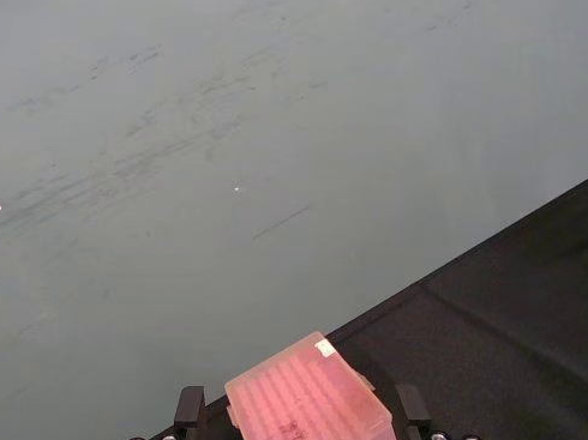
<question>camera to the spot at (x=22, y=293) distance pls</question>
<answer>64.2 centimetres</answer>
<question>Estimate the real-world distance between the spot at (x=22, y=293) and the spot at (x=541, y=186).</question>
<answer>96.3 centimetres</answer>
<question>Please tell me the depth of the spot at (x=487, y=155) as seen from the camera.</question>
<answer>90.9 centimetres</answer>
<question>Please give distance of the spot at (x=147, y=311) from the spot at (x=487, y=155).</question>
<answer>67.6 centimetres</answer>
<question>Say whether the spot at (x=376, y=202) is located less than 100 centimetres from the camera that shot this.</question>
<answer>yes</answer>
<question>Estimate depth: the spot at (x=147, y=311).</question>
<answer>71.8 centimetres</answer>
<question>Do you think the spot at (x=565, y=228) or the spot at (x=541, y=186) is closer to the camera?</question>
<answer>the spot at (x=565, y=228)</answer>
